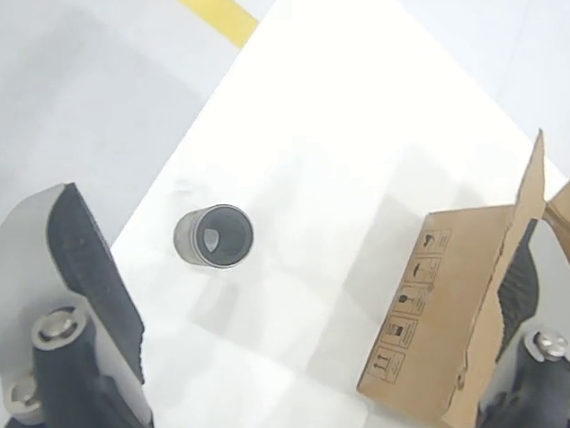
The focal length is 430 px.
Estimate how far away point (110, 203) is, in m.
0.913
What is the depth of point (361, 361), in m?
0.486
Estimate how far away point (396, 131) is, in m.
0.542
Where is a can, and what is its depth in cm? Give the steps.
Position in the image: (215, 237)
Endpoints: (213, 206), (213, 267)
Span in the image = 267 - 206 = 61 px
True span ≈ 4.9 cm
Distance from the camera = focal length × true span / span in the image = 430 × 4.9 / 61 = 34.5 cm
